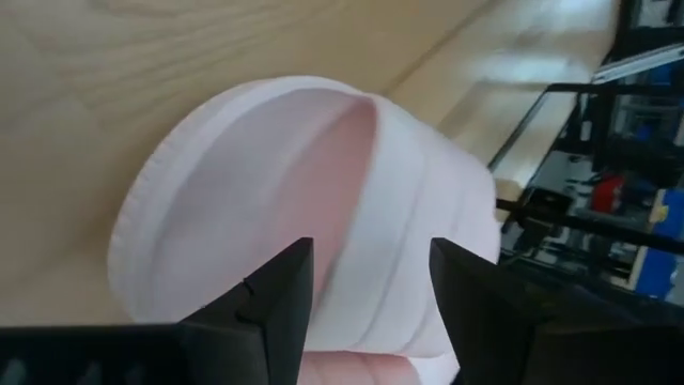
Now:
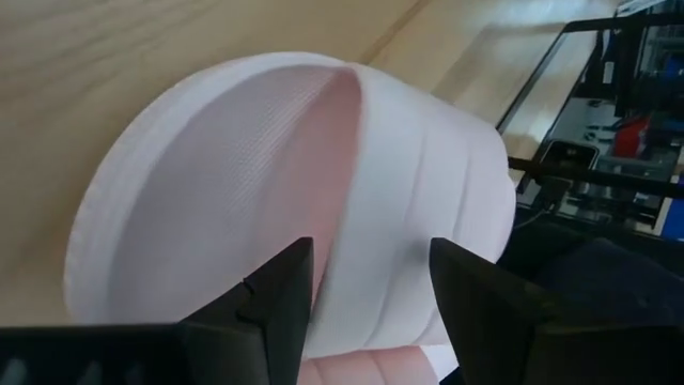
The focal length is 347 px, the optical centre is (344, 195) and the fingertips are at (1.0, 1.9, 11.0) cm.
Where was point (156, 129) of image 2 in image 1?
[199, 135]
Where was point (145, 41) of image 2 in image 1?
[203, 68]
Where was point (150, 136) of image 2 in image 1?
[194, 140]
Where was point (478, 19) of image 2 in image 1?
[473, 73]
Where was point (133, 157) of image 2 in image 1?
[181, 162]
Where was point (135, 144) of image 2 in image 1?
[182, 147]
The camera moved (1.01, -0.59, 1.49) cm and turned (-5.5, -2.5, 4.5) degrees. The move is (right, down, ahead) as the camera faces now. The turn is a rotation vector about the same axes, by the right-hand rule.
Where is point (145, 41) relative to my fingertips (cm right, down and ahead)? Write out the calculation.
Same point in image 1: (203, 68)
Lens distortion: small
Corrected for the turn = (203, 68) rotated by (5.5, 2.5, -4.5) degrees = (204, 43)
Parallax in x = 204 - 145 = 59 px
Pixels from centre = 204 - 344 = -140 px
Depth = (focal length * move right - pixels from centre * move ahead) / parallax = (347 * 1.01 - (-140) * 1.49) / 59 = (350.47 - (-208.6)) / 59 = 559.07 / 59 = 9.5 cm
Right of the camera = (x - centre x) * depth / focal length = (145 - 344) * 9.5 / 347 = -5.4 cm
Down from the camera = (y - centre y) * depth / focal length = (41 - 195) * 9.5 / 347 = -4.2 cm
Offset = (right, down, depth) - fingertips = (-5.4, -4.2, 9.5) - (1.0, 1.9, 11.0) = (-6.4, -6.1, -1.5) cm
Would the fingertips close on that exact spot? no
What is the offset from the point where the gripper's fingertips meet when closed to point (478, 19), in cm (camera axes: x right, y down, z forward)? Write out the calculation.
Same point in image 1: (473, 73)
Lens distortion: small
Corrected for the turn = (473, 73) rotated by (5.5, 2.5, -4.5) degrees = (484, 20)
Parallax in x = 484 - 478 = 6 px, too small to triangulate
Estimated depth: about 22.1 cm
Right of the camera = (x - centre x) * depth / focal length = (478 - 344) * 22.1 / 347 = 8.5 cm
Down from the camera = (y - centre y) * depth / focal length = (19 - 195) * 22.1 / 347 = -11.2 cm
Offset = (right, down, depth) - fingertips = (8.5, -11.2, 22.1) - (1.0, 1.9, 11.0) = (7.5, -13.1, 11.1) cm
Would the fingertips close on that exact spot? no
